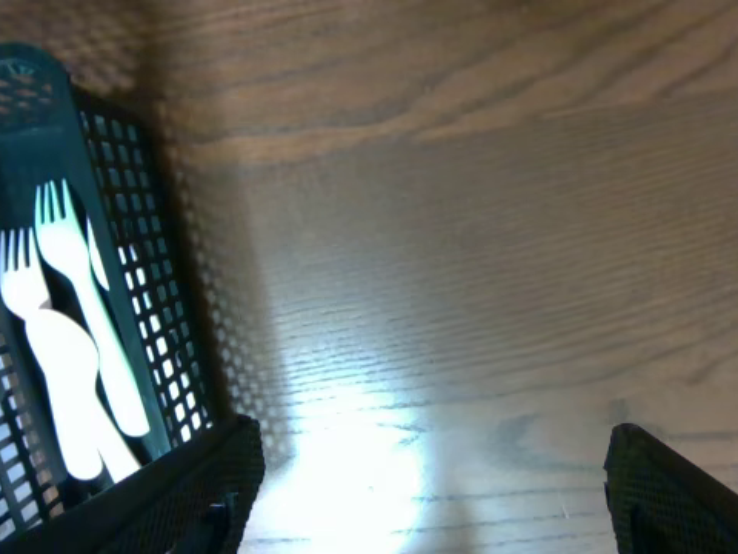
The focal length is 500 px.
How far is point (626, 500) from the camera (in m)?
0.086
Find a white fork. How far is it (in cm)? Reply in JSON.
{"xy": [57, 225], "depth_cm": 28.0}
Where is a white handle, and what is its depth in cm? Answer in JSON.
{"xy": [116, 368], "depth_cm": 29.7}
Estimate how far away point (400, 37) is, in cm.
28.0
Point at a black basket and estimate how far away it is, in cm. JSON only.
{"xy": [33, 133], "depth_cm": 27.9}
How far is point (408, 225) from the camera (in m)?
0.298
